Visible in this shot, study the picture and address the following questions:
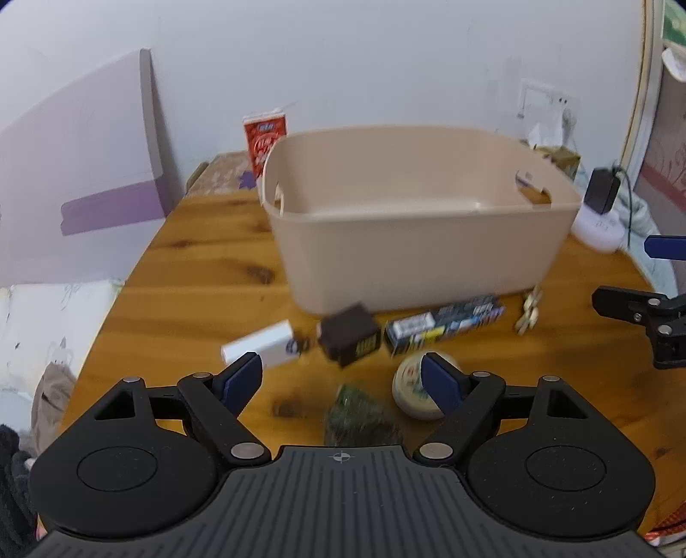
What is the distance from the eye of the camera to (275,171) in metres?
0.31

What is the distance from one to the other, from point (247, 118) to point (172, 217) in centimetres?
20.0

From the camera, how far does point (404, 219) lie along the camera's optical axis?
0.679ft

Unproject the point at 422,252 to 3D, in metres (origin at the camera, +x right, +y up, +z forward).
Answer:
(0.059, 0.022, 0.232)

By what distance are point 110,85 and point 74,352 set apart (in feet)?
2.06

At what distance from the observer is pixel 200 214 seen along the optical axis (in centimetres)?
45.1

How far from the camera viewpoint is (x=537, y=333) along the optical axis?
10.59 inches

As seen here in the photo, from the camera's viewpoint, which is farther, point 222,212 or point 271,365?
point 222,212

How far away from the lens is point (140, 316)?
1.001 feet

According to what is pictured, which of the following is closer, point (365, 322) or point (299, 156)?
point (365, 322)

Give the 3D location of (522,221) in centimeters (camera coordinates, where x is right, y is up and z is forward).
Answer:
(13.9, 4.7, 21.7)

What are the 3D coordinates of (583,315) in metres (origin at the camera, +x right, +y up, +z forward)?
(0.265, -0.036, 0.279)

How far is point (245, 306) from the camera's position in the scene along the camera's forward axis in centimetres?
31.2

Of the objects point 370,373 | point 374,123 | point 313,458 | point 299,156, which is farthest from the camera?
point 374,123

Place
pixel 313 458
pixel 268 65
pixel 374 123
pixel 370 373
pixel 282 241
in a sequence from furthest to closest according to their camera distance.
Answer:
pixel 374 123
pixel 268 65
pixel 370 373
pixel 282 241
pixel 313 458

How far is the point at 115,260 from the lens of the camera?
67.0cm

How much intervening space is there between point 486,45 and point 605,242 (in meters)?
0.44

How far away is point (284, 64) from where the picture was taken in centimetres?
50.8

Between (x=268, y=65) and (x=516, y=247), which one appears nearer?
(x=516, y=247)

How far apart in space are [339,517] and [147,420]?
5.4cm

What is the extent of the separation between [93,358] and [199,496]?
331mm

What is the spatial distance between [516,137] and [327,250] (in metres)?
0.63

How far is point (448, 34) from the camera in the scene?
0.46 meters
